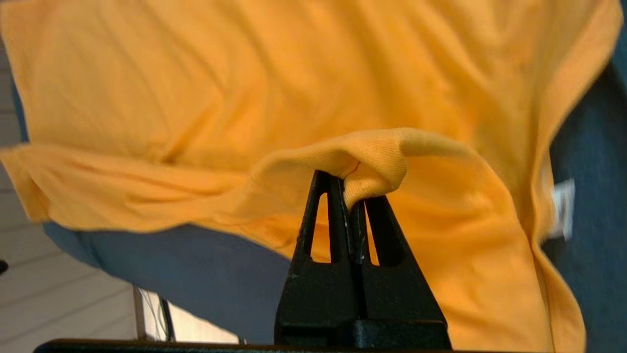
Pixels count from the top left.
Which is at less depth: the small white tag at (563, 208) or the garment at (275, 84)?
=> The small white tag
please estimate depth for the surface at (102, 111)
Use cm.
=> Approx. 32.4 centimeters
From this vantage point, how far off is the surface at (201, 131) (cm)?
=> Approx. 26.1 centimeters
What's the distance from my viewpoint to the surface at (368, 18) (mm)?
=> Approx. 179 millimeters
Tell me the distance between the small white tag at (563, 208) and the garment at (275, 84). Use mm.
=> Approx. 181 millimeters
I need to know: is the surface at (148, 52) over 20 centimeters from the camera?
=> Yes
